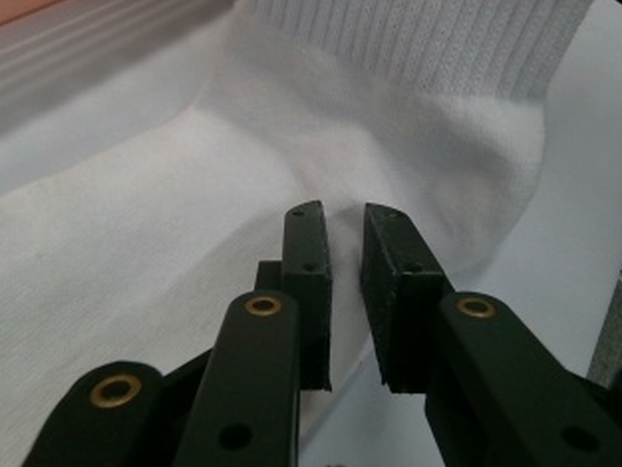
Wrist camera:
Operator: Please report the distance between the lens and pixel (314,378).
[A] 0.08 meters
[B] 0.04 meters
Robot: A
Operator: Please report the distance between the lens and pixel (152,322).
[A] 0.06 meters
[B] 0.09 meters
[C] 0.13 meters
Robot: B
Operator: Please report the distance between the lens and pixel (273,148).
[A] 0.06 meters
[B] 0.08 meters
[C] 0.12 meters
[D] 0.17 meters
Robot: C
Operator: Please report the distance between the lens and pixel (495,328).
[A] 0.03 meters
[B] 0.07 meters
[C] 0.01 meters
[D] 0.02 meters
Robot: B
